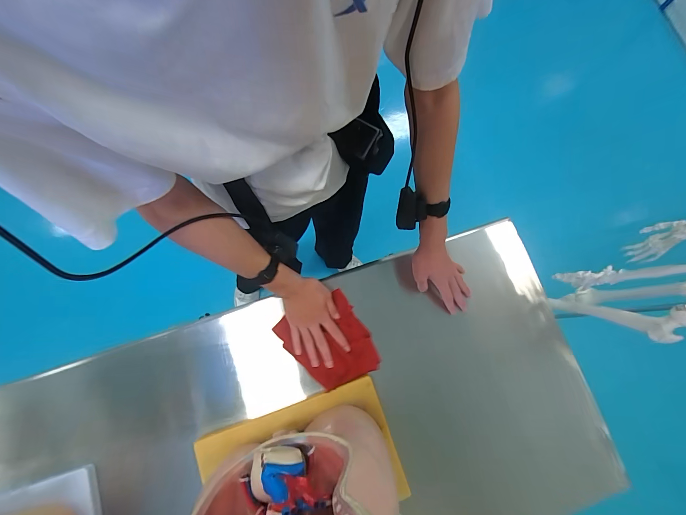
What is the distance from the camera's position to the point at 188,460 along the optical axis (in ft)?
3.40

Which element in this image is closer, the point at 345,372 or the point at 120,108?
the point at 120,108

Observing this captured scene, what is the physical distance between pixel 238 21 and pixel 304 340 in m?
0.52

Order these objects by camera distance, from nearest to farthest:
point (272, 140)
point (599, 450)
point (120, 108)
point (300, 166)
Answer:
point (120, 108) < point (272, 140) < point (300, 166) < point (599, 450)

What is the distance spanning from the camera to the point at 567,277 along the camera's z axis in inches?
27.24

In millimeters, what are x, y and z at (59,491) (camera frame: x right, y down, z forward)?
(-495, 409, 544)

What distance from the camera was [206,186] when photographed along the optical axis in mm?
472

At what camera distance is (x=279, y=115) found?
31.8cm

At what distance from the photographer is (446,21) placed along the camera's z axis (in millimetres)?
318

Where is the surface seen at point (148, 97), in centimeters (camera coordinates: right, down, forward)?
(-15.4, -12.6, 24.6)

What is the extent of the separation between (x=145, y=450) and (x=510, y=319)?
115.0cm

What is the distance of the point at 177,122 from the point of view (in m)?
0.28

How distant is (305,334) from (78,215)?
42.9cm

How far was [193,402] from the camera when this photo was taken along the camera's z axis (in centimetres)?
118.9

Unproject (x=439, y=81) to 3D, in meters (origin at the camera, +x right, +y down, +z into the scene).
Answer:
(0.121, -0.222, 0.390)

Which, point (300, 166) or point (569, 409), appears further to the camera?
point (569, 409)

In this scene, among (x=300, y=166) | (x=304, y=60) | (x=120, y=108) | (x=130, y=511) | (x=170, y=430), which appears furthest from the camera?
(x=170, y=430)

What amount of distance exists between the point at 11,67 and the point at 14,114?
0.03 meters

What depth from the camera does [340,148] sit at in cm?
49.5

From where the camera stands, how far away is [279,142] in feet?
1.15

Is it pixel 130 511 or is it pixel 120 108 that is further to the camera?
pixel 130 511

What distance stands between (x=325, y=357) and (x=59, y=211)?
1.568 feet

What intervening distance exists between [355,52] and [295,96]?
0.231ft
